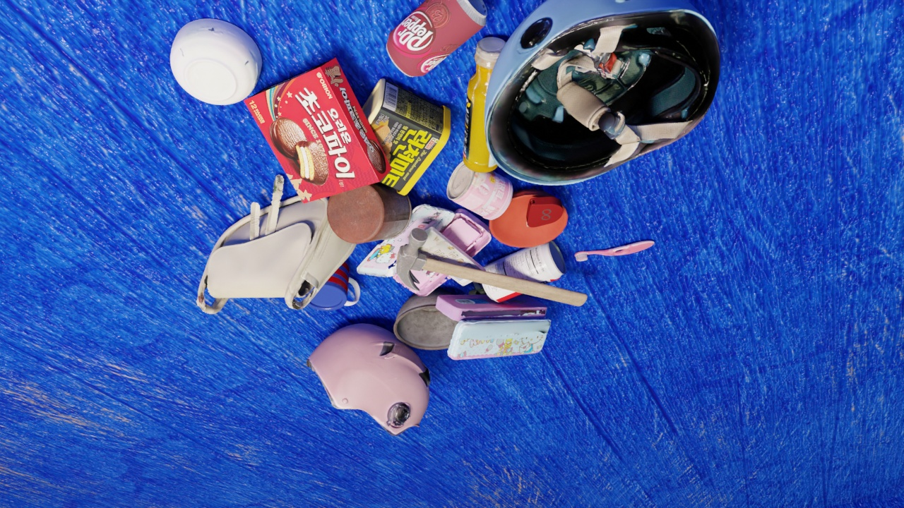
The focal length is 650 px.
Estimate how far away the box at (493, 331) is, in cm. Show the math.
Opposite edges: (436, 308), (547, 308)
Physical size ≈ 19.4 cm
Apparent size = 547 − 436 = 111 px
Depth = focal length × physical size ÷ apparent size = 650 × 19.4 ÷ 111 = 113.6 cm
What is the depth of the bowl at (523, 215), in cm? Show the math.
Opposite edges: (489, 221), (567, 220)
Physical size ≈ 12.3 cm
Apparent size = √((567 − 489)² + (221 − 220)²) = 78 px
Depth = focal length × physical size ÷ apparent size = 650 × 12.3 ÷ 78 = 102.5 cm
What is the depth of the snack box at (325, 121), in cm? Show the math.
Opposite edges: (291, 78), (349, 190)
Physical size ≈ 16.1 cm
Apparent size = √((349 − 291)² + (190 − 78)²) = 126 px
Depth = focal length × physical size ÷ apparent size = 650 × 16.1 ÷ 126 = 83.1 cm
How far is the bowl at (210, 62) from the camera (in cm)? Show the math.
Opposite edges: (169, 62), (262, 62)
Physical size ≈ 11.2 cm
Apparent size = 262 − 169 = 93 px
Depth = focal length × physical size ÷ apparent size = 650 × 11.2 ÷ 93 = 78.3 cm
